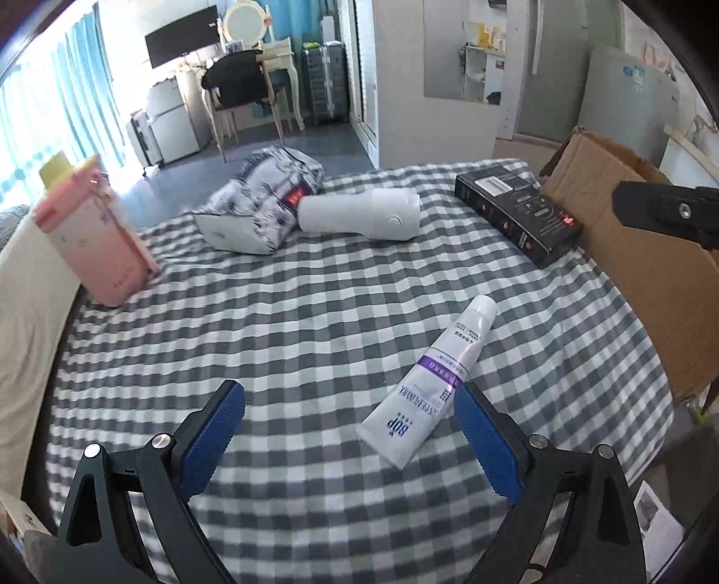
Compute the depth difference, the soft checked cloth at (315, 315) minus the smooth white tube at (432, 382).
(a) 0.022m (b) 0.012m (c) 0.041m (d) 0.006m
c
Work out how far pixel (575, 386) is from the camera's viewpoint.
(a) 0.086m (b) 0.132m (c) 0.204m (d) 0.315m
b
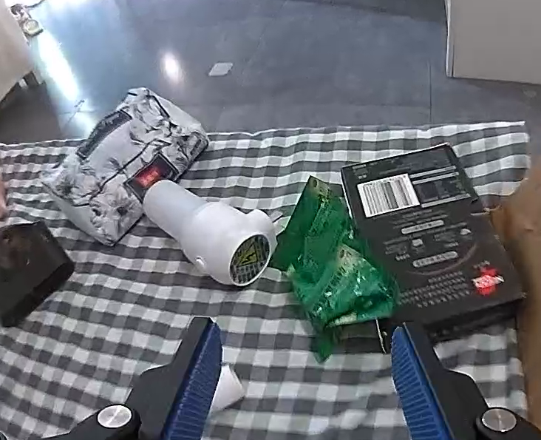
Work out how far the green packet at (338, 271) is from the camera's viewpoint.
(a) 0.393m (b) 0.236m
b
